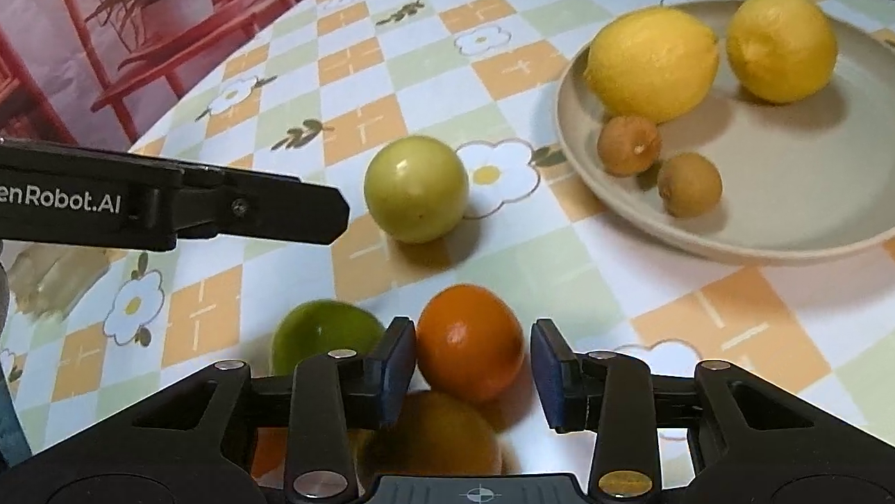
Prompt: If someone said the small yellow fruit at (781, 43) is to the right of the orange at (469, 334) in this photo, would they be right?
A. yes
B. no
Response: A.

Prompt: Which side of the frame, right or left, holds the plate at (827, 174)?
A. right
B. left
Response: A.

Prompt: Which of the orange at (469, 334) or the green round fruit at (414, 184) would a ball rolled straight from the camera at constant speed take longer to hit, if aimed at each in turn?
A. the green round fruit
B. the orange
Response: A.

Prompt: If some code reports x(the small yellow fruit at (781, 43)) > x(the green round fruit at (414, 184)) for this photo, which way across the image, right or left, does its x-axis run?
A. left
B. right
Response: B.

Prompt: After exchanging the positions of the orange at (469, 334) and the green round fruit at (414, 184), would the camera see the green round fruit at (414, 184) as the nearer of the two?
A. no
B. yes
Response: B.

